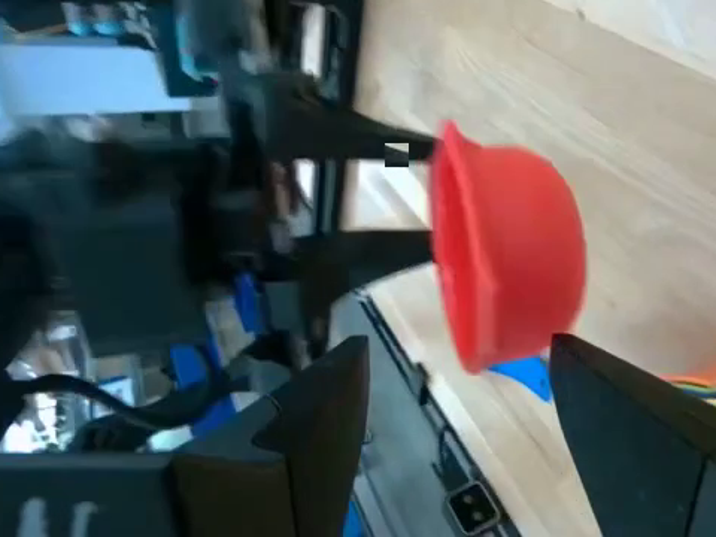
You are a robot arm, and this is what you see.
### In the wrist view, how should the gripper be shifted to sit in line with the red cup near x=506, y=217?
0 inches to the right; 1 inch up

